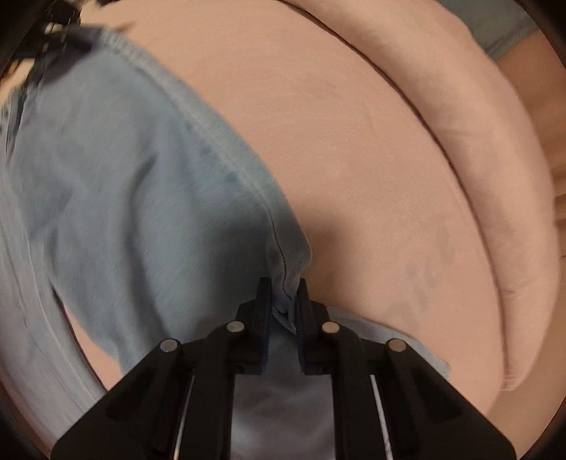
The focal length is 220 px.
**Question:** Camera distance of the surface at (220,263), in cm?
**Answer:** about 12.3 centimetres

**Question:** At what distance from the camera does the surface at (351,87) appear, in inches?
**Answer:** about 6.9 inches

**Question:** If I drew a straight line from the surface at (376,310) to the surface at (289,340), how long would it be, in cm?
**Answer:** about 7.1 centimetres

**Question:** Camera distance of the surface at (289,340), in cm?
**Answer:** about 11.5 centimetres

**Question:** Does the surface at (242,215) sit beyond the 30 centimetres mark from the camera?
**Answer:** no

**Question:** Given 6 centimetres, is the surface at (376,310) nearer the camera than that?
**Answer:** no

